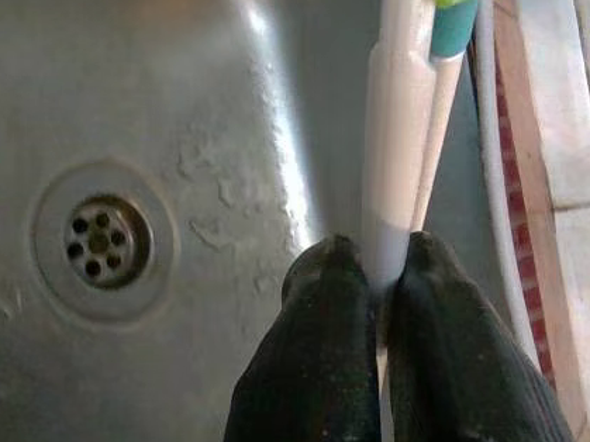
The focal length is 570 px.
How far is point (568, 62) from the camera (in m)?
0.371
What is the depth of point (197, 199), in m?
0.351
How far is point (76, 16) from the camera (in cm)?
29.9
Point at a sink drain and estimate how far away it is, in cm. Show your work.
Pixel: (104, 231)
Edge pixels: (49, 187), (158, 296)
Size in the image = √((158 − 49)² + (296 − 187)²) = 154 px
Real size ≈ 8.3 cm
Distance from the camera = focal length × real size ÷ size in the image = 570 × 8.3 ÷ 154 = 30.7 cm
